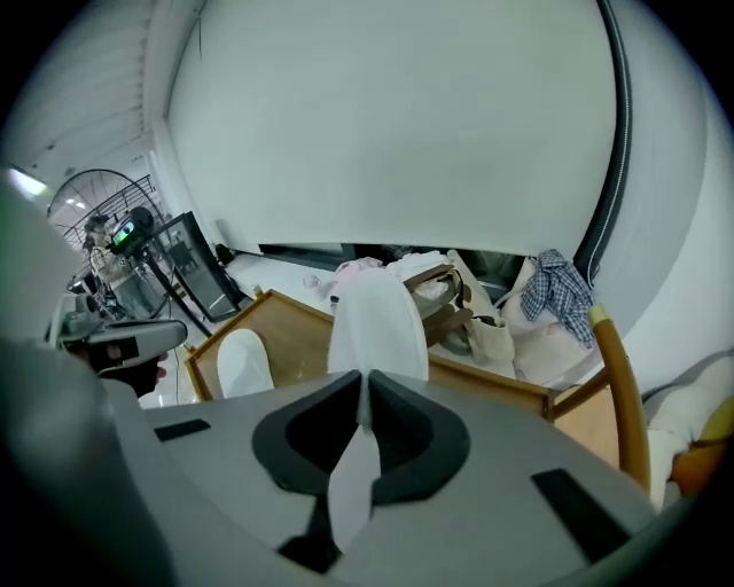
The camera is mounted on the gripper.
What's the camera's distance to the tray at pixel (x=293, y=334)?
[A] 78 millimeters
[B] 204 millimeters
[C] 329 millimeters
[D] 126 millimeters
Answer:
C
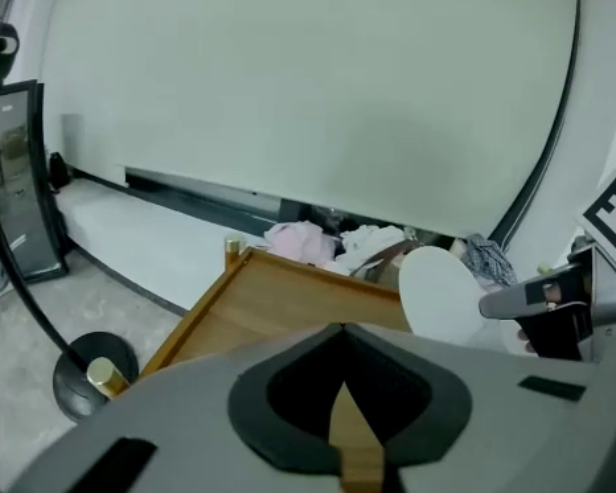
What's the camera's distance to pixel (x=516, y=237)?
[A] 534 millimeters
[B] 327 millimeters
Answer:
A
